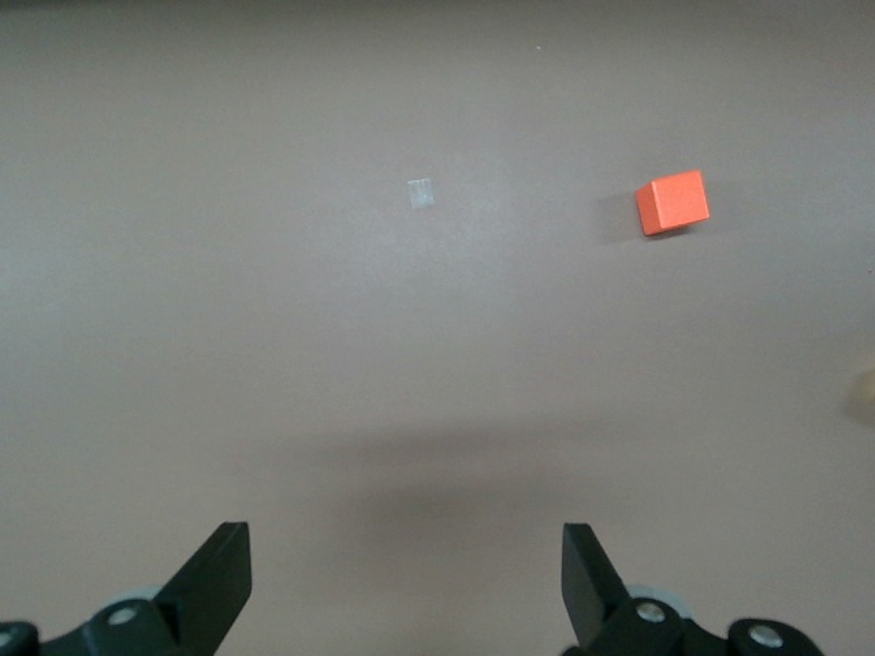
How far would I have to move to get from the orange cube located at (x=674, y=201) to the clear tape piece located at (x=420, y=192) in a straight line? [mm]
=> Approx. 257 mm
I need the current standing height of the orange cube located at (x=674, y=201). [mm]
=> Approx. 46 mm
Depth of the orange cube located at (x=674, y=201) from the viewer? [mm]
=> Approx. 518 mm
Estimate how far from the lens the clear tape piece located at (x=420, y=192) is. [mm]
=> Approx. 565 mm
